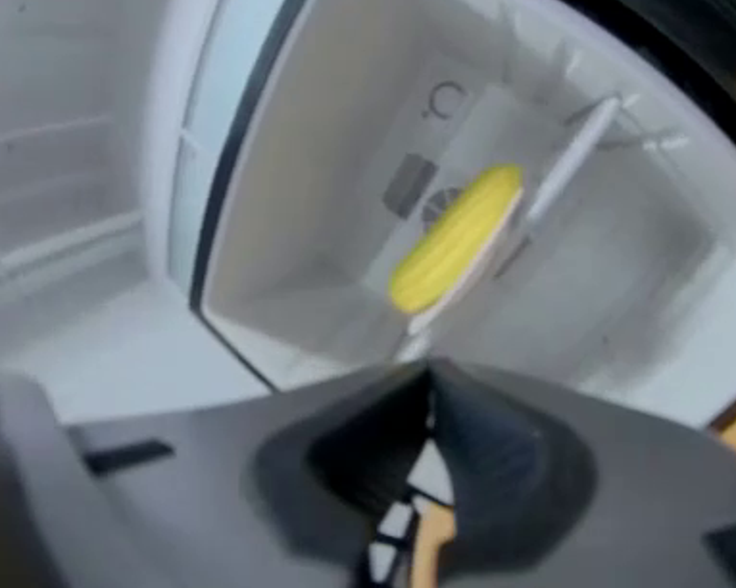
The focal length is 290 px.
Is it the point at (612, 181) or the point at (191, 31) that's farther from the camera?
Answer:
the point at (191, 31)
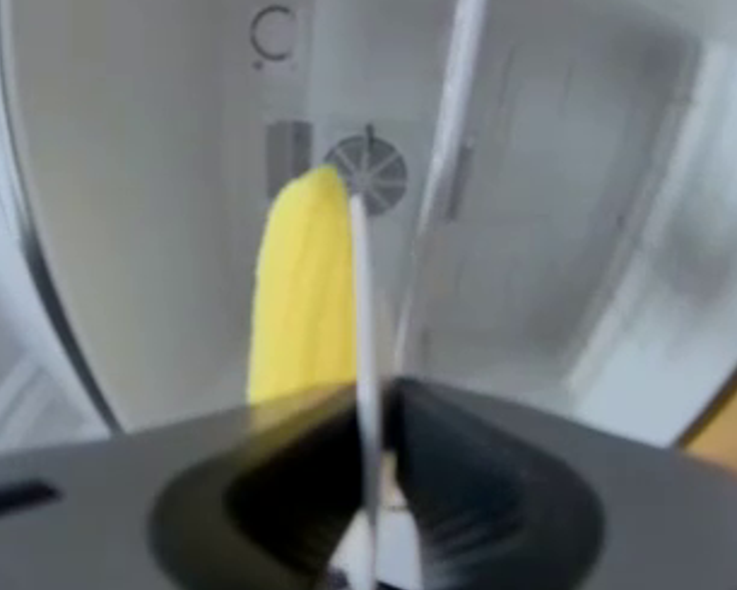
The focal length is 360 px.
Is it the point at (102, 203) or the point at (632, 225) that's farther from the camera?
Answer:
the point at (632, 225)
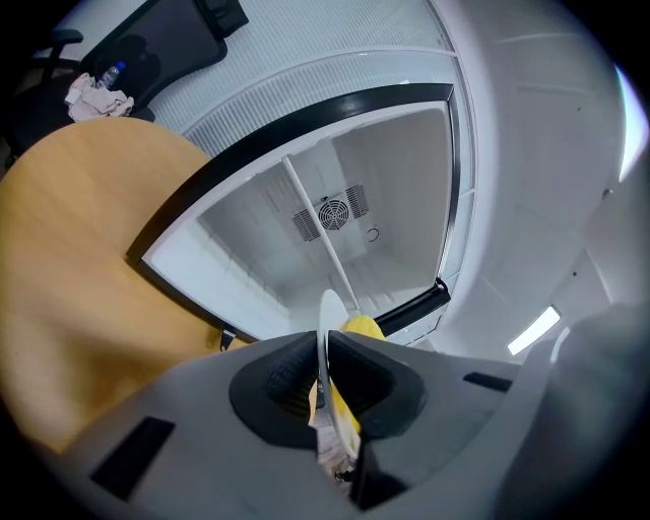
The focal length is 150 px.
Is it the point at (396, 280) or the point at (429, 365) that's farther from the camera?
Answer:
the point at (396, 280)
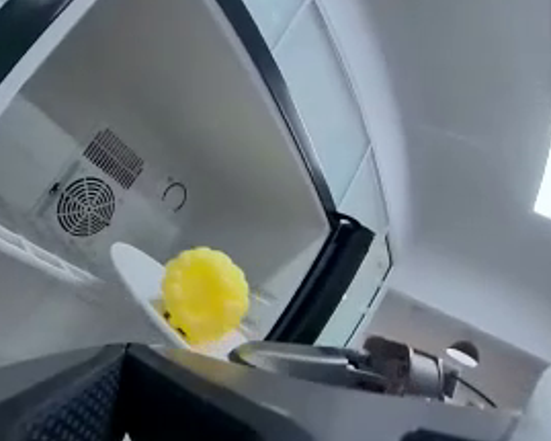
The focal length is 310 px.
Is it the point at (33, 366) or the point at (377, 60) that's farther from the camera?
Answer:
the point at (377, 60)
